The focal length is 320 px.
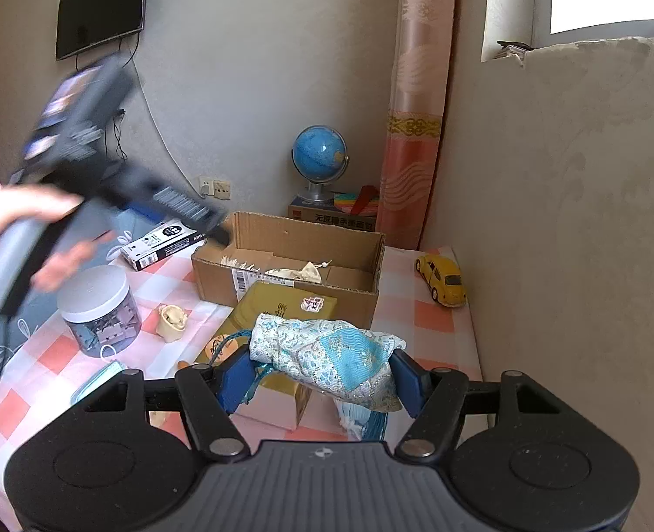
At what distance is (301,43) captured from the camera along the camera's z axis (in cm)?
106.8

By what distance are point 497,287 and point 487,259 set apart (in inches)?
2.44

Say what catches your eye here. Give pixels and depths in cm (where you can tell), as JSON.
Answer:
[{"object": "blue globe", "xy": [320, 156], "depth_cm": 110.1}, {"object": "blue cloth pouch", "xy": [330, 363], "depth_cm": 12.7}, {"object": "black-and-white carton", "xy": [163, 245], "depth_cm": 49.2}, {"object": "lidded jar", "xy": [100, 313], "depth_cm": 28.5}, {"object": "yellow toy car", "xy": [442, 280], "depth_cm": 43.6}, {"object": "gold packet", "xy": [269, 310]}]

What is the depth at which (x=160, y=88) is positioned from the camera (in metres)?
1.22

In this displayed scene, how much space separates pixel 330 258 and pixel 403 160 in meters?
0.51

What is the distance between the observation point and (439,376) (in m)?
0.09

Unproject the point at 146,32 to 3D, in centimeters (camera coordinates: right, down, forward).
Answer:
(-85.1, -112.7, 106.2)

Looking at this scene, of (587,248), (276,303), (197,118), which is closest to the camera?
(587,248)

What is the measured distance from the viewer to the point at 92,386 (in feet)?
0.76

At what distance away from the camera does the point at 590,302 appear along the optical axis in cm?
17.1

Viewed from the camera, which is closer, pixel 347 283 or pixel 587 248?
pixel 587 248

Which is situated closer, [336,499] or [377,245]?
[336,499]

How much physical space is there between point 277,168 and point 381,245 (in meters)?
1.05

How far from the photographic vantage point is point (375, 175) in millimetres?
1309

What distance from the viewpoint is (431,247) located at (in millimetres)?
821

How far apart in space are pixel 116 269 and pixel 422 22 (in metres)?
0.87

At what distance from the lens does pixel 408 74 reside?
720mm

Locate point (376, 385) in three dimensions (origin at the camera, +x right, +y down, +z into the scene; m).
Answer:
(0.020, 0.048, 0.124)
